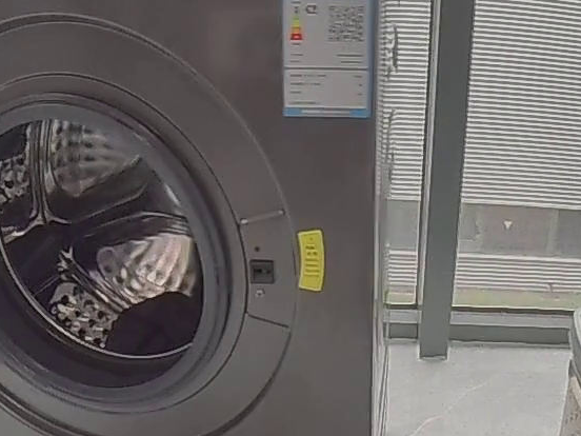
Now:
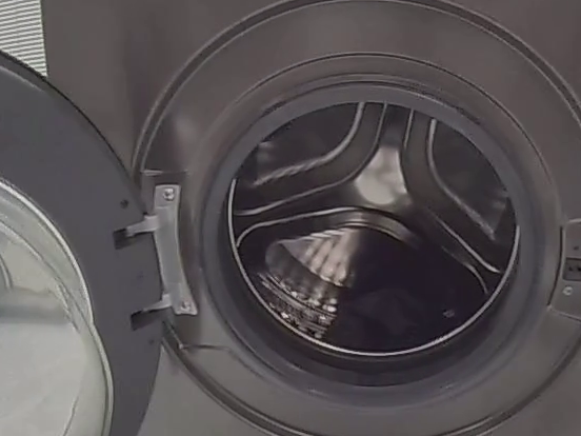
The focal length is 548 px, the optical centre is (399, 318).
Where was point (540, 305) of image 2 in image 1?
[240, 308]
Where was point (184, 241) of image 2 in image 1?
out of view
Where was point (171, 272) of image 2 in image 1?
out of view
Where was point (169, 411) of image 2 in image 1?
out of view
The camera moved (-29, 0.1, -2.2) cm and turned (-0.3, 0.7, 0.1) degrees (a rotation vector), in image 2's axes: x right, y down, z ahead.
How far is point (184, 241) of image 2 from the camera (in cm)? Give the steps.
Same point in image 1: out of view, so can't triangulate
Depth by eye ≈ 48.9 cm
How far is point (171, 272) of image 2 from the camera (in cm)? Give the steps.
Same point in image 1: out of view, so can't triangulate
Depth by eye ≈ 50.5 cm
